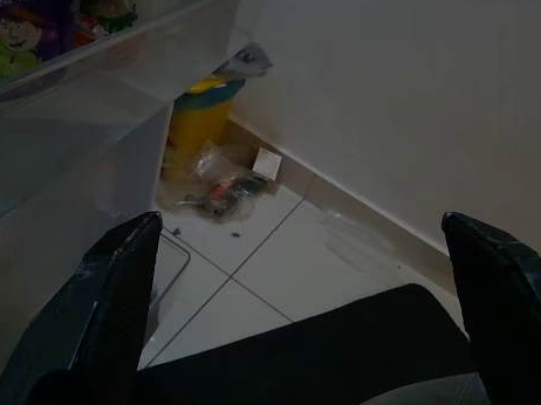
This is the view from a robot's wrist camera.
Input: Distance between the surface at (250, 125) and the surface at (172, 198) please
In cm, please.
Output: 28.3cm.
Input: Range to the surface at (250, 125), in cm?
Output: 119.9cm.
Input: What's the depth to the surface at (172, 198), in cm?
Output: 107.2cm.
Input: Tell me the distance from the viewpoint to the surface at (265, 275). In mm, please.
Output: 1036mm.
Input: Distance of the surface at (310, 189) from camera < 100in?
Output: Yes.
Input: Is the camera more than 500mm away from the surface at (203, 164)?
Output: Yes.
